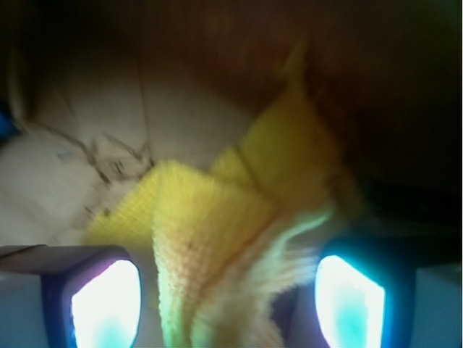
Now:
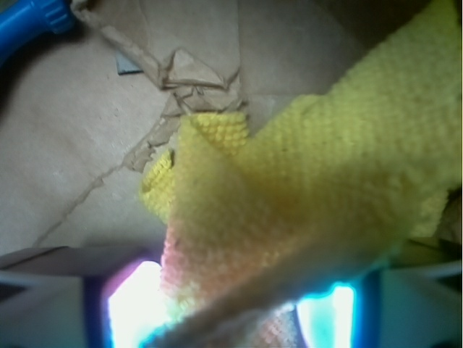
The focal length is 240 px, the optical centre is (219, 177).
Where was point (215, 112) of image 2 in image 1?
[132, 178]
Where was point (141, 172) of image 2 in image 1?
[83, 228]
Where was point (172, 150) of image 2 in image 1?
[106, 208]
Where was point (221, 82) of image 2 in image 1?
[132, 154]
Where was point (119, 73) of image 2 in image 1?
[59, 158]
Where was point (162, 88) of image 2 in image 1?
[91, 164]
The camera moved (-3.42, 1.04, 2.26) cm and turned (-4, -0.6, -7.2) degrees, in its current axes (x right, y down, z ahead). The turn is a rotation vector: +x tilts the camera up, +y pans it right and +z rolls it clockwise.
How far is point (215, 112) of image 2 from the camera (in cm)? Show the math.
Same point in image 1: (132, 178)
Lens distortion: small
With the camera's turn undone = (132, 178) rotated by (4, 0.6, 7.2) degrees = (136, 151)
Shift in x = 136 - 215 = -79 px
Pixels from centre = 136 - 219 = -83 px
Depth = (focal length × move right - pixels from centre × move ahead) / shift = (240 × (-3.42) - (-83) × 2.26) / (-79) = (-820.8 - (-187.58)) / (-79) = -633.22 / (-79) = 8.0 cm
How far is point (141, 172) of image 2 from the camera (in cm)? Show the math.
Same point in image 1: (83, 228)
Lens distortion: small
With the camera's turn undone = (83, 228) rotated by (4, 0.6, 7.2) degrees = (83, 194)
Shift in x = 83 - 141 = -58 px
Pixels from centre = 83 - 219 = -136 px
Depth = (focal length × move right - pixels from centre × move ahead) / shift = (240 × (-3.42) - (-136) × 2.26) / (-58) = (-820.8 - (-307.36)) / (-58) = -513.44 / (-58) = 8.9 cm
